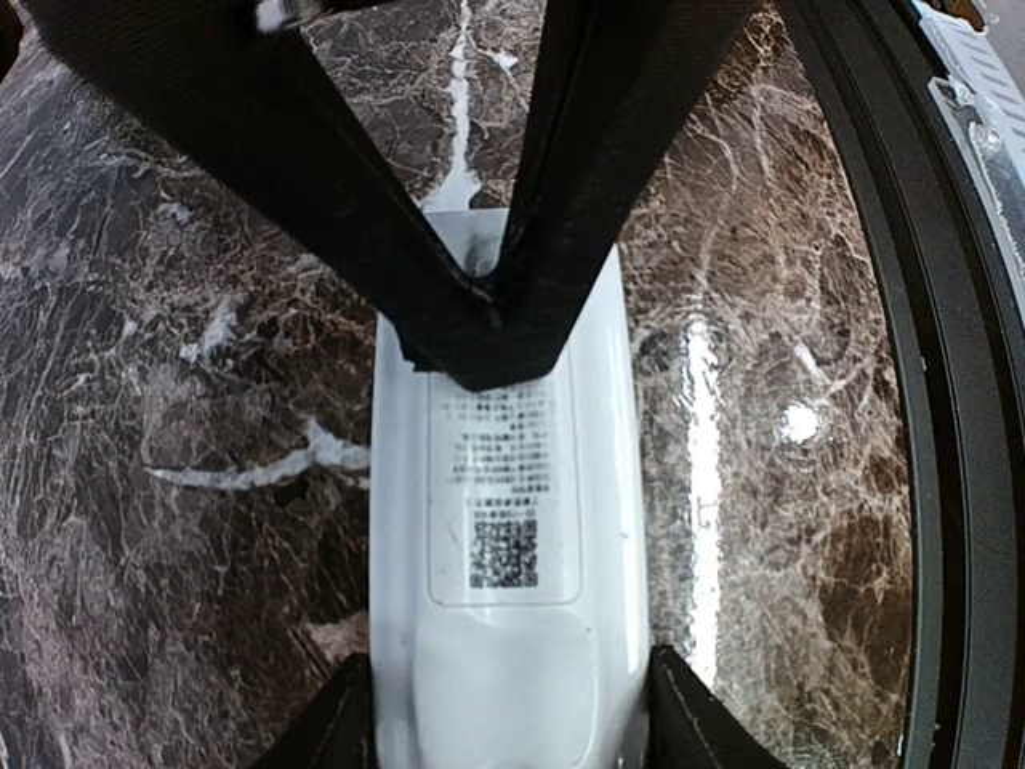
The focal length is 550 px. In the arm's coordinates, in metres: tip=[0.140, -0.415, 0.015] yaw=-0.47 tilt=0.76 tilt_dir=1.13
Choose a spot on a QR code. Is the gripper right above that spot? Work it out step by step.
QR code: at (503, 551)
Where the gripper would land: (511, 677)
Gap right in the picture ≈ -0.001 m
Gap up in the picture ≈ 0.023 m
Picture right, in the arm's axes = (cos(yaw), sin(yaw)) = (cos(-0.47), sin(-0.47)) = (0.892, -0.453)
Picture up, in the arm's axes = (-sin(yaw), cos(yaw)) = (0.453, 0.892)
Move = gap right × picture right + gap up × picture up = -0.001 × (0.892, -0.453) + 0.023 × (0.453, 0.892) = (0.010, 0.021) m
Target = tip + move = (0.140, -0.415) + (0.010, 0.021) = (0.150, -0.394) m
Distance to move = √(0.010² + 0.021²) = 0.023 m
Lined up (within 0.02 m)? 0.023 ≥ 0.02, so no
